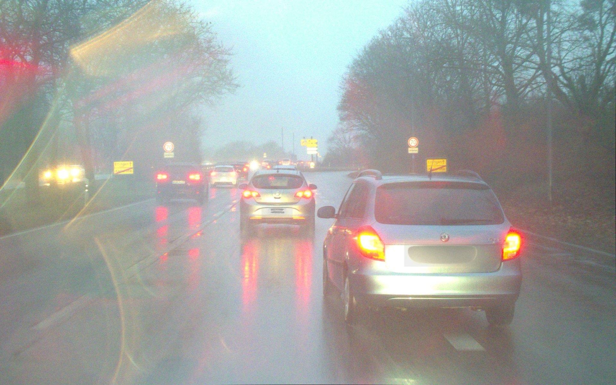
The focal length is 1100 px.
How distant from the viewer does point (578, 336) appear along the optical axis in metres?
9.28

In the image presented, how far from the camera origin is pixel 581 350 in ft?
30.3

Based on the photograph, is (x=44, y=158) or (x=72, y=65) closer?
(x=44, y=158)

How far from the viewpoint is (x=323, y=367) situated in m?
9.21

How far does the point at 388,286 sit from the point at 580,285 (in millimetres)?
1631

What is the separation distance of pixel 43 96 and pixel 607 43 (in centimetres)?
2046

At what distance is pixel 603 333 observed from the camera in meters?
9.24

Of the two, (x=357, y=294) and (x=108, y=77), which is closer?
(x=357, y=294)

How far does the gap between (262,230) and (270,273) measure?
99cm

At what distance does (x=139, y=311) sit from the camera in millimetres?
50285

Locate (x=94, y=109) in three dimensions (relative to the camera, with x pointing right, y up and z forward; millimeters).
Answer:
(-9643, 3599, 50140)

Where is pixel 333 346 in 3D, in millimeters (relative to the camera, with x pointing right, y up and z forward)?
(235, -1321, 9294)

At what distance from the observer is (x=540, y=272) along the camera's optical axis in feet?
30.7

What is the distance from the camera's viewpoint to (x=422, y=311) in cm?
932

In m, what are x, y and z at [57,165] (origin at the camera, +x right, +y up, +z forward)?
(-11.28, 1.03, 49.92)

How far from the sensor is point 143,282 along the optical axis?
50.5 m

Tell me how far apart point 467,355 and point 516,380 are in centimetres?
45

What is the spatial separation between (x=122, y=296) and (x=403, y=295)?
138ft

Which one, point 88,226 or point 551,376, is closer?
point 551,376

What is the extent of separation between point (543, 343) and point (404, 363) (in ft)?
3.96

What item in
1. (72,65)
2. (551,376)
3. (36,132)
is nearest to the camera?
(551,376)

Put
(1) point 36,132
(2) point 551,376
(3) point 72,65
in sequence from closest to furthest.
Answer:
(2) point 551,376, (1) point 36,132, (3) point 72,65

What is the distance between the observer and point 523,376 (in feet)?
30.2
